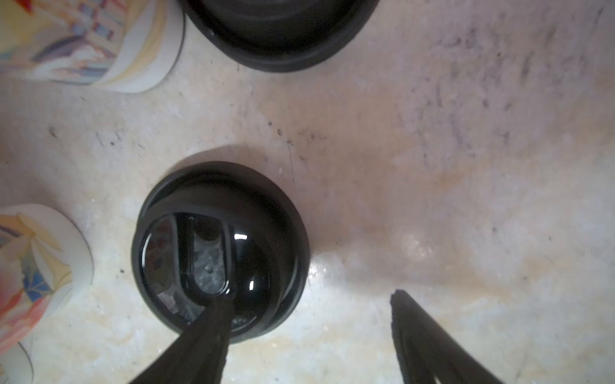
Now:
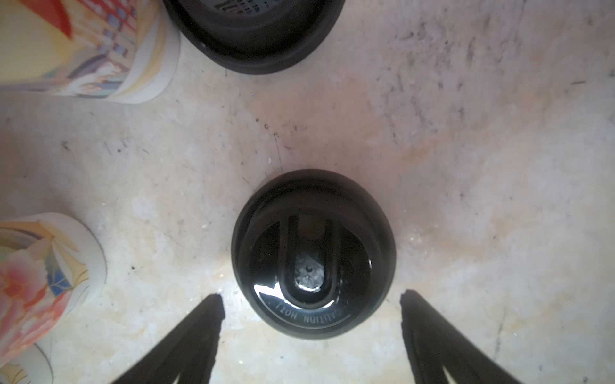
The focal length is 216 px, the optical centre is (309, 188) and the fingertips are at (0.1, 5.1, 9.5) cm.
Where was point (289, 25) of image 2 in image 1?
[314, 19]
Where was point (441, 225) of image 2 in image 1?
[466, 260]
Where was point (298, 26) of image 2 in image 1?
[324, 21]
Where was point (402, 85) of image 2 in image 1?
[441, 99]
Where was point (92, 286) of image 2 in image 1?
[77, 288]
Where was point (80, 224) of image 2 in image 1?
[67, 220]
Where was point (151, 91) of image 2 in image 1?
[147, 80]
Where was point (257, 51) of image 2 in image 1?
[273, 46]
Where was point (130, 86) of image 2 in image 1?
[119, 74]
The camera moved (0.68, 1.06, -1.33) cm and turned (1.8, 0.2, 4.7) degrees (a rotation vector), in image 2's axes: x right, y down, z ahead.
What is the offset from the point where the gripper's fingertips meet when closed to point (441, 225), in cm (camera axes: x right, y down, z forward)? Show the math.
Same point in image 1: (466, 260)
Lens distortion: small
Corrected for the turn = (466, 260) rotated by (-1.8, -0.2, -4.7) degrees = (472, 254)
Parallax in x = 472 - 441 = 31 px
Pixels from centre = 472 - 309 = 163 px
Depth = (focal length * move right - pixels from centre * move ahead) / parallax = (216 * 0.68 - 163 * (-1.33)) / 31 = (146.88 - (-216.79)) / 31 = 363.67 / 31 = 11.7 cm
Right of the camera = (x - centre x) * depth / focal length = (441 - 309) * 11.7 / 216 = 7.1 cm
Down from the camera = (y - centre y) * depth / focal length = (225 - 188) * 11.7 / 216 = 2.0 cm
Offset = (right, down, depth) - fingertips = (7.1, 2.0, 11.7) - (0.1, 5.1, 9.5) = (7.0, -3.1, 2.2) cm
Would the fingertips close on that exact spot? no
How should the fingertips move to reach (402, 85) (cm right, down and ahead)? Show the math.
Same point in image 1: (441, 99)
Lens distortion: small
Corrected for the turn = (441, 99) rotated by (-1.8, -0.2, -4.7) degrees = (431, 97)
Parallax in x = 431 - 402 = 29 px
Pixels from centre = 431 - 309 = 122 px
Depth = (focal length * move right - pixels from centre * move ahead) / parallax = (216 * 0.68 - 122 * (-1.33)) / 29 = (146.88 - (-162.26)) / 29 = 309.14 / 29 = 10.7 cm
Right of the camera: about 4.6 cm
Down from the camera: about -4.8 cm
Offset = (right, down, depth) - fingertips = (4.6, -4.8, 10.7) - (0.1, 5.1, 9.5) = (4.5, -9.9, 1.2) cm
Would the fingertips close on that exact spot? no
